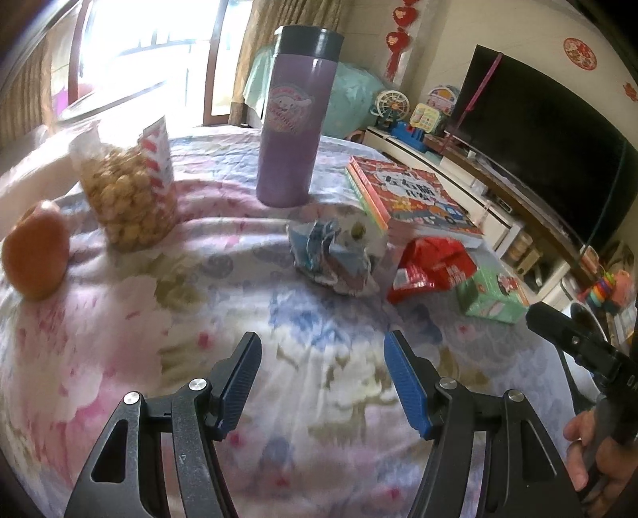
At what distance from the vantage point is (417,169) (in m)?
0.363

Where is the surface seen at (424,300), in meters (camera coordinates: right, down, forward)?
(0.093, 0.025, 0.212)

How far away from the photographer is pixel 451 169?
115.2 centimetres

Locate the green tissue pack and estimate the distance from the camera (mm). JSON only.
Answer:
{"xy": [493, 297], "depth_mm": 194}

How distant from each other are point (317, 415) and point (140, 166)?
215 millimetres

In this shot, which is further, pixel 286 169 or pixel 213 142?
pixel 213 142

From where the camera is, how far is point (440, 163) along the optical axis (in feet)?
3.908

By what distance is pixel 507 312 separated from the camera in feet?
0.655

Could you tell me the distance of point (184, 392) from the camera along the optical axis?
66mm

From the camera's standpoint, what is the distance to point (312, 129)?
0.207 metres

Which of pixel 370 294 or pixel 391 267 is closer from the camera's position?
pixel 370 294

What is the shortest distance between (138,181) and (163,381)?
0.488ft

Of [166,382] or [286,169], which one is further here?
[286,169]

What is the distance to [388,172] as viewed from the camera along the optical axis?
1.078ft

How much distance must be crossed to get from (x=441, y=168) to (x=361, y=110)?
670 millimetres

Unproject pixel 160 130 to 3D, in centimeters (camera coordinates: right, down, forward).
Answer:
(-12.5, -11.0, 13.5)

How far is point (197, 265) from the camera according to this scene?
18.3 centimetres

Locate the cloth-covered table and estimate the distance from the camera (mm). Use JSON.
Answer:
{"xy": [279, 399], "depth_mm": 128}

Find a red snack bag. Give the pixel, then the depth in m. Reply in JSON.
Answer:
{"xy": [433, 268], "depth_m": 0.172}

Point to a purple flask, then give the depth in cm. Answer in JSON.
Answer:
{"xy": [293, 120], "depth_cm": 19.0}

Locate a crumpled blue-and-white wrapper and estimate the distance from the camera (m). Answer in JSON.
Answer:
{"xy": [333, 255], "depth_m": 0.182}
